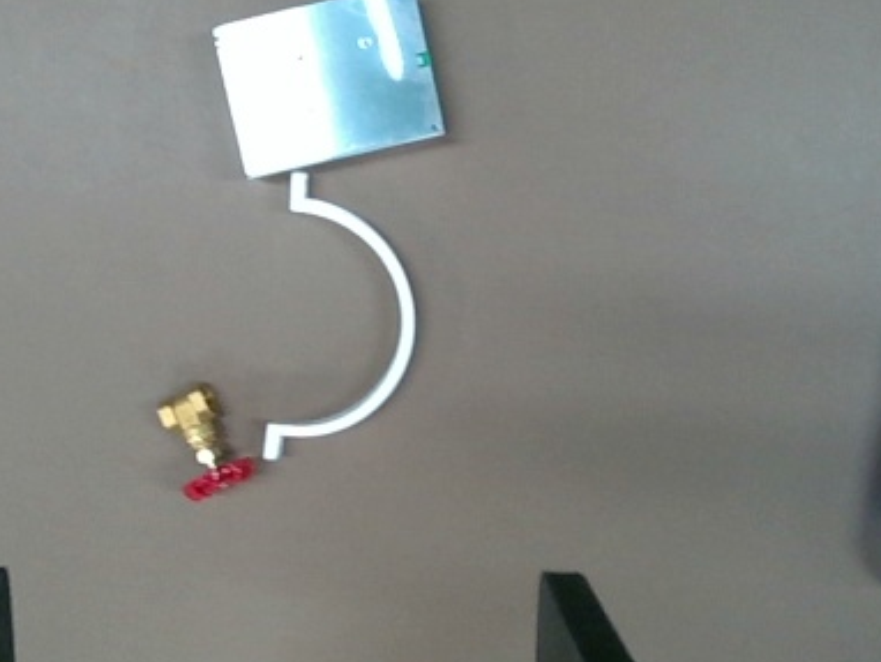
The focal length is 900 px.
Determine the axial distance between the fingertips and the silver plate at (330, 81). -> Approximately 42 centimetres
With depth held fixed, what translation aligns the gripper with the silver plate at (330, 81)? -> Right 1 centimetre, then up 15 centimetres
